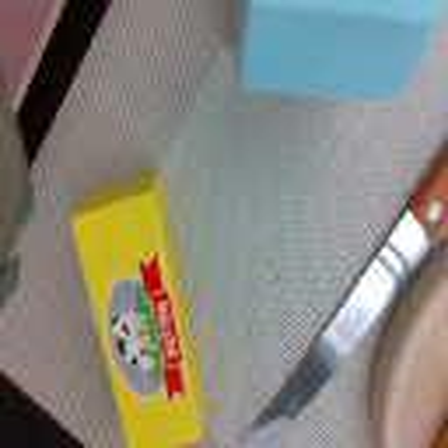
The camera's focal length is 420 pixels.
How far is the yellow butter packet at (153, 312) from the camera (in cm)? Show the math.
Actual size ≈ 3.6 cm
Edge pixels: (99, 323), (185, 306)
Apparent size = √((185 − 99)² + (323 − 306)²) = 88 px
Depth = focal length × actual size ÷ apparent size = 420 × 3.6 ÷ 88 = 17.2 cm
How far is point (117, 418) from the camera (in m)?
0.21
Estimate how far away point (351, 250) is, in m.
0.20
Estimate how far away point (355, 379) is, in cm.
21.8
